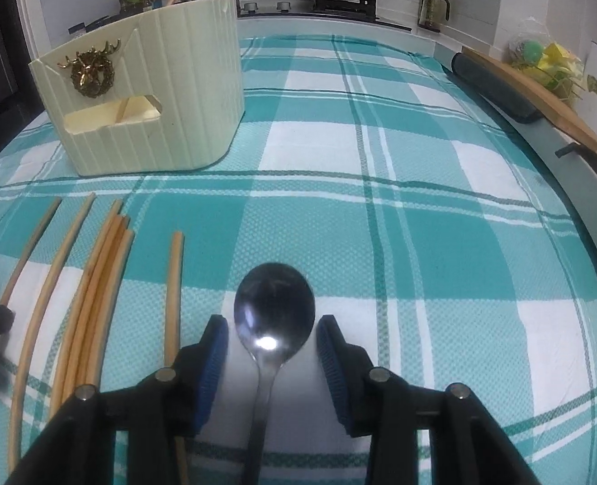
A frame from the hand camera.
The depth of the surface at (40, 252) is 14cm.
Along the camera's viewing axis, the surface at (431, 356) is 12cm out.
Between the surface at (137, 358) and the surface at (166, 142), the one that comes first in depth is the surface at (137, 358).
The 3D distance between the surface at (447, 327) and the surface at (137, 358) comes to 15cm.
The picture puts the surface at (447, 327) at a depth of 12cm.
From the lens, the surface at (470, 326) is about 12cm away.
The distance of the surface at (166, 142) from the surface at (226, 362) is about 15cm.
